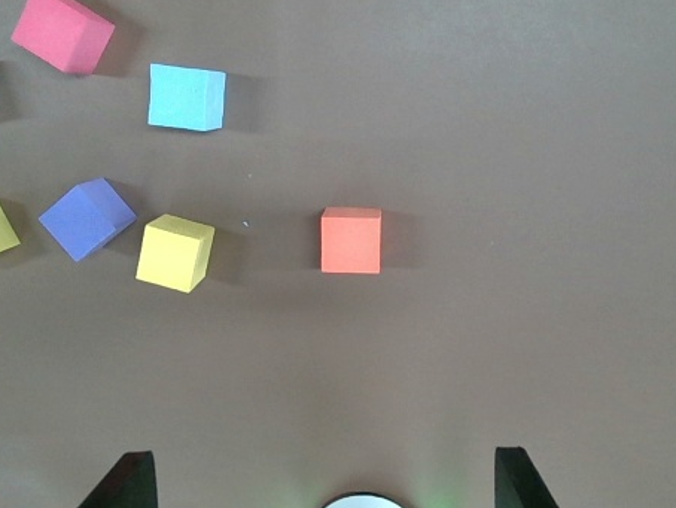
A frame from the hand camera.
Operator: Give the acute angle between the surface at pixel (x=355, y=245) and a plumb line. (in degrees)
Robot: about 90°
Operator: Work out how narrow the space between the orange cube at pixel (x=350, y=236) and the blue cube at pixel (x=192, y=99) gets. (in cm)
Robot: about 13.9 centimetres
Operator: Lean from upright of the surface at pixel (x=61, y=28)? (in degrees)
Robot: about 90°
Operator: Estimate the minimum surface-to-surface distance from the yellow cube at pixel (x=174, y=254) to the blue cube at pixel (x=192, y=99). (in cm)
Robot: about 10.1 centimetres
